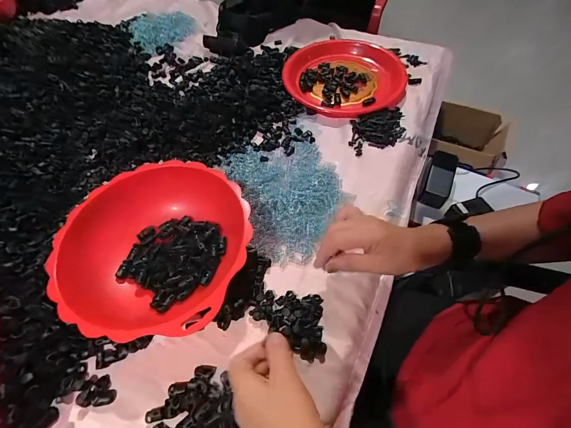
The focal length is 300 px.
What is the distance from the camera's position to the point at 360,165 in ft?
1.764

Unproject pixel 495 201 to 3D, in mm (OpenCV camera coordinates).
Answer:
(491, -29, 704)

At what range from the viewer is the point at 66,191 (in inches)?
19.85

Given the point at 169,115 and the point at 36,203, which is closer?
the point at 36,203

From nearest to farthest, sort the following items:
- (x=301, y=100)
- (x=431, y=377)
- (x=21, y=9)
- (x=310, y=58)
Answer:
(x=431, y=377), (x=301, y=100), (x=310, y=58), (x=21, y=9)

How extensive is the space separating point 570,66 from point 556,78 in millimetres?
63

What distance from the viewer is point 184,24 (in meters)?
0.821

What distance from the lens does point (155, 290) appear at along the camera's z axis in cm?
40.6

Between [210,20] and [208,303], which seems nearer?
[208,303]

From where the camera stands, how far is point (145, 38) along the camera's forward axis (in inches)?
30.59

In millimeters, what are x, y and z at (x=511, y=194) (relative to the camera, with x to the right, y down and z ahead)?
(525, -46, 699)

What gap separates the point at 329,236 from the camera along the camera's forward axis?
0.360 meters

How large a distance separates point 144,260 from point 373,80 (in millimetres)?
582

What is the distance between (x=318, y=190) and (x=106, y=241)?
32.1cm

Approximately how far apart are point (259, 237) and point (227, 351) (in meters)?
0.160

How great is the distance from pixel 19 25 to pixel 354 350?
969 mm

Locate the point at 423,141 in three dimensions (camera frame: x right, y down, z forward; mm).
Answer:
(274, -144, 595)

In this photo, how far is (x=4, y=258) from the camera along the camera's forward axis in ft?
1.359

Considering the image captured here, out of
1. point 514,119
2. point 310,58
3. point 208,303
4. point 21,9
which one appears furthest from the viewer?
point 514,119

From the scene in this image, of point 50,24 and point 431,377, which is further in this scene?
point 50,24

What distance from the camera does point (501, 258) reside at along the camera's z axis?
370 millimetres

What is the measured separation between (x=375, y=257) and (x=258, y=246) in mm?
172

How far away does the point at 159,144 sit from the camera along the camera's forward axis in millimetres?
554
